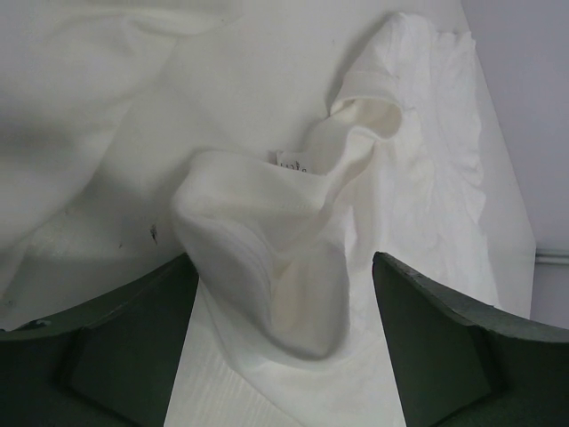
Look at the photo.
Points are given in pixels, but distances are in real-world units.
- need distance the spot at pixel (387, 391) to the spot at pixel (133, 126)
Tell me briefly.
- That's roughly 240mm.
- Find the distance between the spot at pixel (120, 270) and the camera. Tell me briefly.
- Somewhere near 127mm.
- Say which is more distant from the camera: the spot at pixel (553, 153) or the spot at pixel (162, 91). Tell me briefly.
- I'd go with the spot at pixel (553, 153).
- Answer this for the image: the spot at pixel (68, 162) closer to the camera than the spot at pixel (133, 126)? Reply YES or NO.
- YES.
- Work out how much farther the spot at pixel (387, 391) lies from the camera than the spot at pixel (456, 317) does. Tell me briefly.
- By about 173mm.
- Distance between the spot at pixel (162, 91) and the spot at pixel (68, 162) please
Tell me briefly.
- I get 48mm.
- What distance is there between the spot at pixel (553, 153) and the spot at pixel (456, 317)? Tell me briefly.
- 639mm
